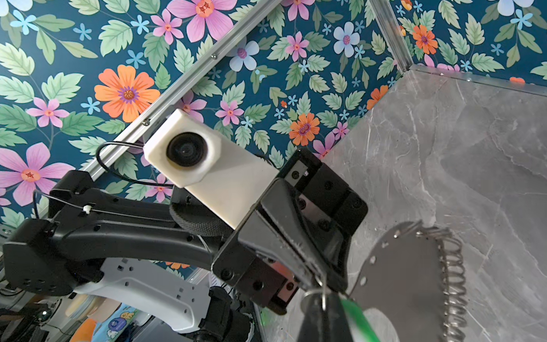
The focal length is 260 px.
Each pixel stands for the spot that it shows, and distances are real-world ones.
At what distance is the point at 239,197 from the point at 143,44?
0.572 m

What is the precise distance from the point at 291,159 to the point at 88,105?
2.043 ft

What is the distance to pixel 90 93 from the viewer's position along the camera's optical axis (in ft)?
2.123

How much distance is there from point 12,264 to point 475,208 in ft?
1.976

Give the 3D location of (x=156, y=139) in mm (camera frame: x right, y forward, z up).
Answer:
(-65, 167, 18)

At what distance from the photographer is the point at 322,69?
0.749m

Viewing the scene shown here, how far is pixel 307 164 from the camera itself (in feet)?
0.654

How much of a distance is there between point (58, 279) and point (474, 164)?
0.632 m

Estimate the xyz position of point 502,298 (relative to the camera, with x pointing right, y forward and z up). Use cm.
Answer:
(31.1, 31.7, -16.5)

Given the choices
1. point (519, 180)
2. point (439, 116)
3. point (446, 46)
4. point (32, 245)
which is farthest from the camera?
point (446, 46)

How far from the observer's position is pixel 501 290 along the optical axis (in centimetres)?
32.2

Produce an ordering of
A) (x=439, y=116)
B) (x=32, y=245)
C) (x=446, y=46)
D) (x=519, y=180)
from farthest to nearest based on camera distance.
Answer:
(x=446, y=46) → (x=439, y=116) → (x=519, y=180) → (x=32, y=245)

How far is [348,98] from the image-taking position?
806mm

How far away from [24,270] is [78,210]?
0.231 feet

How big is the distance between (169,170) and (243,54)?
0.581 m

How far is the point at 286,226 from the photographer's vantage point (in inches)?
5.68

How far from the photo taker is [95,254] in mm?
330

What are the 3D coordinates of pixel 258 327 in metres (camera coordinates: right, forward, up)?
(-0.025, 0.592, -0.309)

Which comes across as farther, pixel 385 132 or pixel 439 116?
pixel 385 132

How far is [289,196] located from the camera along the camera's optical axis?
163 millimetres

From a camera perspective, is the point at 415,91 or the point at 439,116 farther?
the point at 415,91

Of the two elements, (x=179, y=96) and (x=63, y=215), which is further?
(x=179, y=96)

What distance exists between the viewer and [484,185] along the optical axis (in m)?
0.407
